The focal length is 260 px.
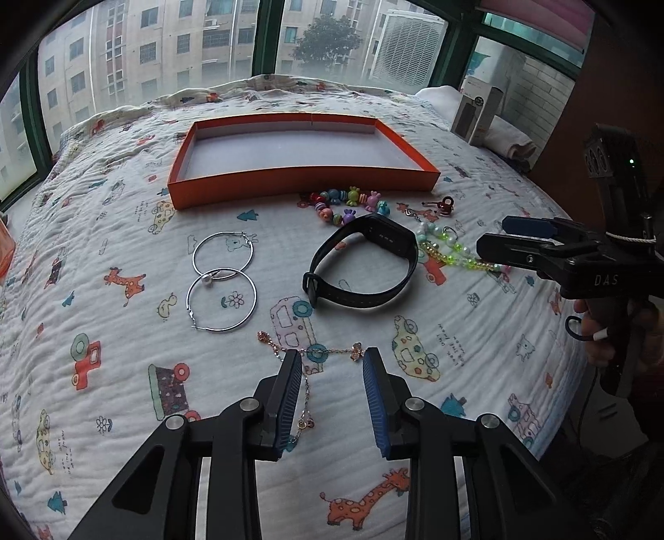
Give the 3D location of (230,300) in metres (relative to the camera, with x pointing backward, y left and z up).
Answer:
(-0.163, 0.069, -0.007)

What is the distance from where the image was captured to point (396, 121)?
0.463m

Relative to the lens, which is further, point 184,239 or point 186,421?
point 184,239

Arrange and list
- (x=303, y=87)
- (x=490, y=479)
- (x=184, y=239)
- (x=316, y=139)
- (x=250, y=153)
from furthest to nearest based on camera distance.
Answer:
(x=303, y=87)
(x=316, y=139)
(x=250, y=153)
(x=184, y=239)
(x=490, y=479)

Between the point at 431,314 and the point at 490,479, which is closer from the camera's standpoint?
the point at 490,479

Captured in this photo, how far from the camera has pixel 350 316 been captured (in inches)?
6.69

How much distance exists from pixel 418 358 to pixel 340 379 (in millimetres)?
55

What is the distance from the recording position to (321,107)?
1.456ft

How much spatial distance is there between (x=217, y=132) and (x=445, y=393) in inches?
16.61

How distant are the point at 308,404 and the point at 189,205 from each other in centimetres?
20.6

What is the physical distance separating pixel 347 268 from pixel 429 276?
7.0cm

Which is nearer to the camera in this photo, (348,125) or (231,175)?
(231,175)

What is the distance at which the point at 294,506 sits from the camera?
94 millimetres

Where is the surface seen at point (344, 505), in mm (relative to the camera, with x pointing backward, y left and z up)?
(-96, -6, -112)

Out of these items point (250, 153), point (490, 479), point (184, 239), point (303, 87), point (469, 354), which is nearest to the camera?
point (490, 479)

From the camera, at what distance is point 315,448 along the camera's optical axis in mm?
117

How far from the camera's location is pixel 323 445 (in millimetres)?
118

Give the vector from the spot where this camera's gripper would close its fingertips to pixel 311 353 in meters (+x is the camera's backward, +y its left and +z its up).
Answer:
(-0.020, 0.013, -0.004)

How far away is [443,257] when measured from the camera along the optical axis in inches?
8.55

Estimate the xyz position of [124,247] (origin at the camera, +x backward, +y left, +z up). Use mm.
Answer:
(-172, 189, 37)

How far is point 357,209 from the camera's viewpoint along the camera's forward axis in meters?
0.243

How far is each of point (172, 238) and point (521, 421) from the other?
0.314m

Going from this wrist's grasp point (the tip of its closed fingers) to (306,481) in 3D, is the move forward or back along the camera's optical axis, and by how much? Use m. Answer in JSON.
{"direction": "back", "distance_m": 0.026}

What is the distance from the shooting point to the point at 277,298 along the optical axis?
0.557 ft

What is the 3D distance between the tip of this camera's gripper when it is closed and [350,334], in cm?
3.4

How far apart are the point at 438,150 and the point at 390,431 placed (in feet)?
1.613

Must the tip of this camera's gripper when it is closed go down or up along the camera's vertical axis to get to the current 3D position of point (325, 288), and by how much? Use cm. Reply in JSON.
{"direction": "up", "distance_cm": 3.5}
